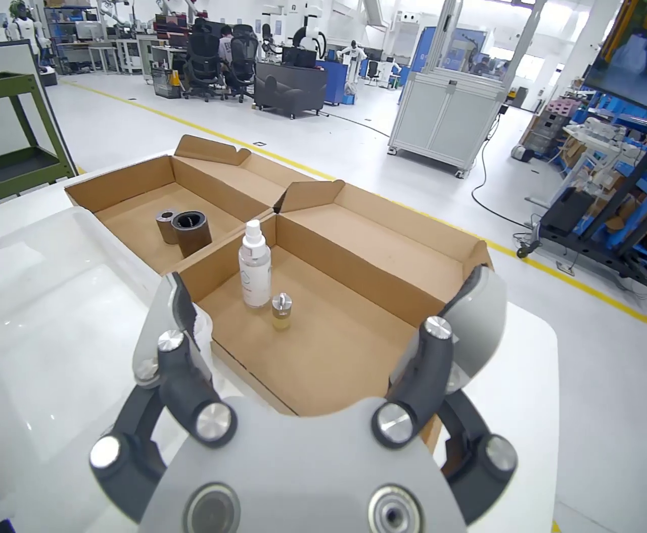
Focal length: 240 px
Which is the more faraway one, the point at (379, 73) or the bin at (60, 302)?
the point at (379, 73)
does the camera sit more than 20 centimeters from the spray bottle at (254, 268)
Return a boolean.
true
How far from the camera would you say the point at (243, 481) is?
about 4.7 centimeters
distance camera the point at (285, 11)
about 316.6 centimeters
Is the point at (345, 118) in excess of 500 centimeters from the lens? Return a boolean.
false
